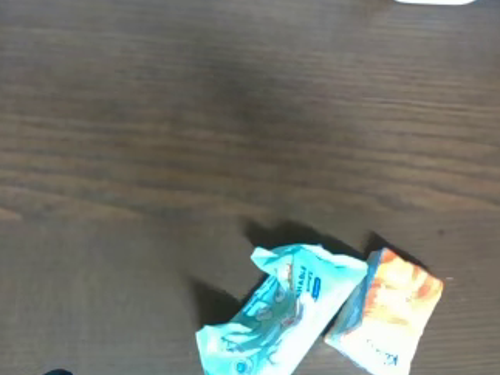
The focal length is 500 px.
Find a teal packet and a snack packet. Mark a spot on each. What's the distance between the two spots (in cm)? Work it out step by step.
Teal packet: at (253, 347), depth: about 29.6 cm
Snack packet: at (383, 319), depth: about 32.0 cm
Difference across the image: about 8.0 cm
Depth difference = 32.0 - 29.6 = 2.4 cm
Distance = sqrt(difference across the image^2 + depth difference^2) = sqrt(8.0^2 + 2.4^2) = 8.4 cm
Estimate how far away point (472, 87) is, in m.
0.425
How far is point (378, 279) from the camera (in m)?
0.330
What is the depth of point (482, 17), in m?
0.448
